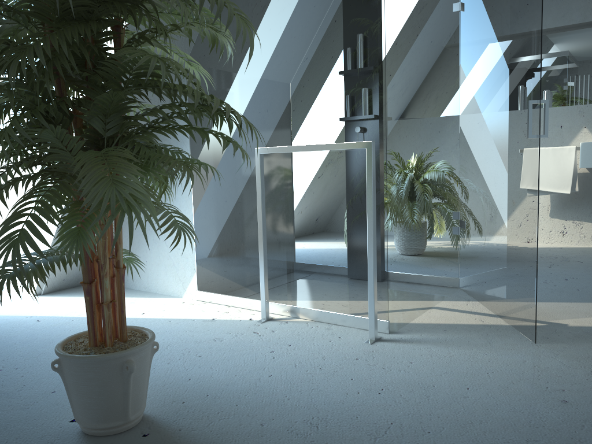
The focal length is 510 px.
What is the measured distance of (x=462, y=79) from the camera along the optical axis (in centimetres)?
295

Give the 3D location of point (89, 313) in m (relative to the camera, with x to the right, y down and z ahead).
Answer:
(-0.60, 0.27, 1.50)

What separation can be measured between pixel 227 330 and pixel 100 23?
1.52 m

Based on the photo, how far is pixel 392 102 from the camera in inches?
128

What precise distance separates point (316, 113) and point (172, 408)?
4.72 feet

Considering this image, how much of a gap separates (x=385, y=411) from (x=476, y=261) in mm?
1462

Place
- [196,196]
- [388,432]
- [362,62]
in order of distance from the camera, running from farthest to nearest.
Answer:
[196,196] → [362,62] → [388,432]

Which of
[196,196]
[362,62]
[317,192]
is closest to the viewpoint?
[362,62]

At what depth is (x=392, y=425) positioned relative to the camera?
150cm

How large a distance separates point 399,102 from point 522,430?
87.8 inches

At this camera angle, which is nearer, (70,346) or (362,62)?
(70,346)

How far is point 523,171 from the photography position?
7.22 ft

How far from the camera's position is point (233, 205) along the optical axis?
2.78m

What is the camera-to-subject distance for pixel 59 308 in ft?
9.63

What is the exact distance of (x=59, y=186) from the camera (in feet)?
4.36

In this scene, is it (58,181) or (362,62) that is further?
(362,62)

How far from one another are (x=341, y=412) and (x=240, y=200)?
1.43 metres

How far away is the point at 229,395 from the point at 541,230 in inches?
154

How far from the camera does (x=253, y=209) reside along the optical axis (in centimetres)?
270

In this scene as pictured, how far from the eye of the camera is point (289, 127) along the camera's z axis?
252 cm

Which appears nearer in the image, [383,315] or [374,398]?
[374,398]

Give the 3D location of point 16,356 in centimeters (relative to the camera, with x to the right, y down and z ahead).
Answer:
(-118, 57, 217)

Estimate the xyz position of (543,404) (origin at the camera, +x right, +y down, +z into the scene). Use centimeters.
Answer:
(77, 57, 161)
